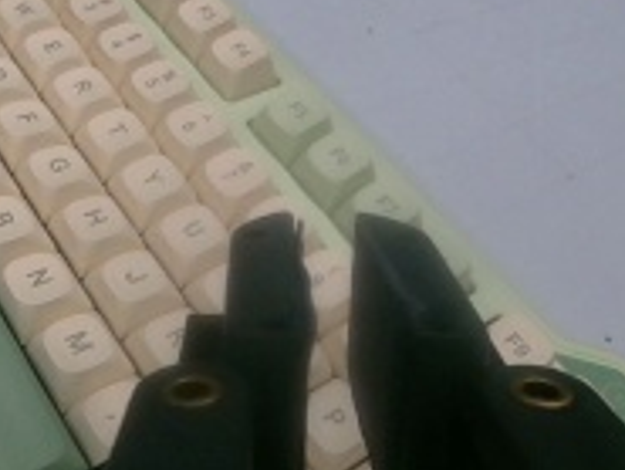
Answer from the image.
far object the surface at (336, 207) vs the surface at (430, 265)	the surface at (336, 207)
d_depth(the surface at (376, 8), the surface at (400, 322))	24 cm
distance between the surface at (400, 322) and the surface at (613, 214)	22 cm
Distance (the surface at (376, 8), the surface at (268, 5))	5 cm
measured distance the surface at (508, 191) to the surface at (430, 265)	18 cm
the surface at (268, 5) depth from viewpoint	30 cm
